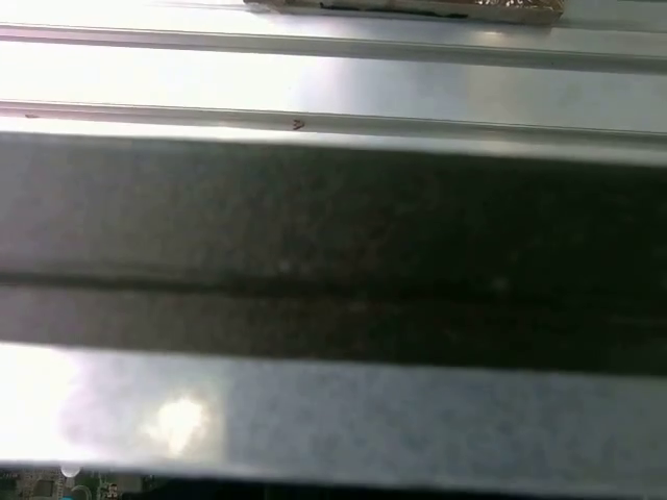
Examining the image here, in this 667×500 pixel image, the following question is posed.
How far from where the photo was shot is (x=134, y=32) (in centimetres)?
20.5

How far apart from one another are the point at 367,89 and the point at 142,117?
0.370 feet

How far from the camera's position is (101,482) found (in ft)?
0.54

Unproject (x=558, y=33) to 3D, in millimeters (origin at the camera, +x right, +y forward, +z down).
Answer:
(115, 207, -112)

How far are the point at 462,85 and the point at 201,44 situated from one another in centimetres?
13.2

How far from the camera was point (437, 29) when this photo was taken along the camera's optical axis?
0.21 m

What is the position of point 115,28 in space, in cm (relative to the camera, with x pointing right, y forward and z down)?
(-10.8, 20.4, -11.3)

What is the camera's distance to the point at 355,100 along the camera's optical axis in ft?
0.67

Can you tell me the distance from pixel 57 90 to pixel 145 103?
4.4 cm

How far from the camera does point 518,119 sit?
0.20 meters

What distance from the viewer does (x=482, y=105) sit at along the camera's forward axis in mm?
204

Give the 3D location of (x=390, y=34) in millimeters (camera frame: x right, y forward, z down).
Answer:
(30, 206, -110)

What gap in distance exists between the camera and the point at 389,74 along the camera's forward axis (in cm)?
20.6

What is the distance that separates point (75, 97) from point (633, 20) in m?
0.28

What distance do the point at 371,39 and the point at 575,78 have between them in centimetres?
10.5

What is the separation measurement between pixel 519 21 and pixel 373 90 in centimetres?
8.1

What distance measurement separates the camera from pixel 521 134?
20.4cm

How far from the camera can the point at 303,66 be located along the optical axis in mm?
206
